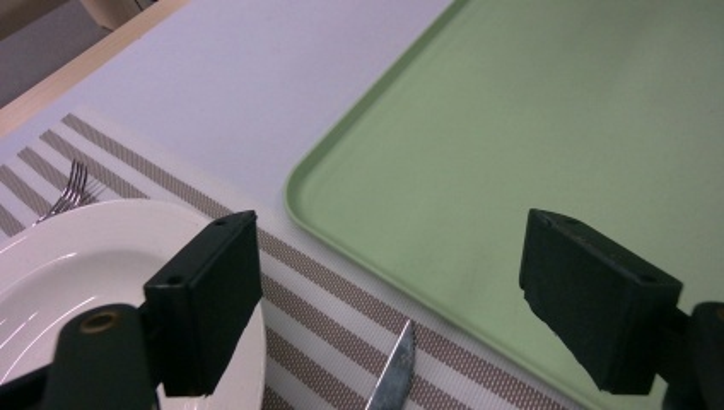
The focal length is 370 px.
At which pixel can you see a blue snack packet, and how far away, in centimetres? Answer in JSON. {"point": null, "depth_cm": null}
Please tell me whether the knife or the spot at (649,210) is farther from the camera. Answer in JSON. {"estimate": "spot at (649,210)"}
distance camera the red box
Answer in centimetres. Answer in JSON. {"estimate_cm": null}
